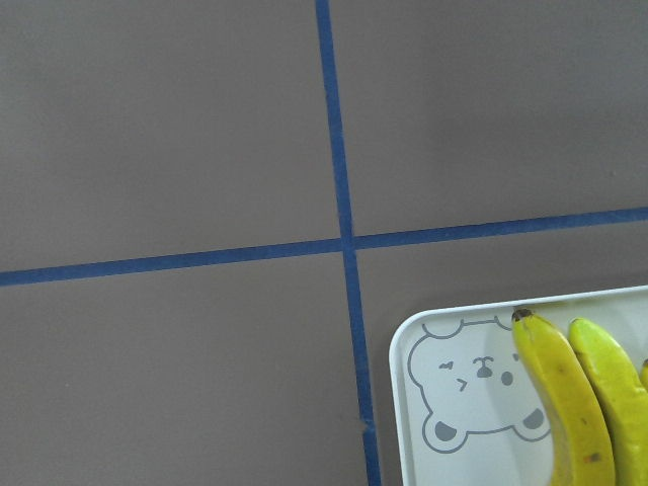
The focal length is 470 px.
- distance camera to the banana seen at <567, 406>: 32.2 cm.
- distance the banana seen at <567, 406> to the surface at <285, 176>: 25.4 cm.
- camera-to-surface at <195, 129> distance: 34.1 cm.
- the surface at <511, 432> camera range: 35.4 cm.
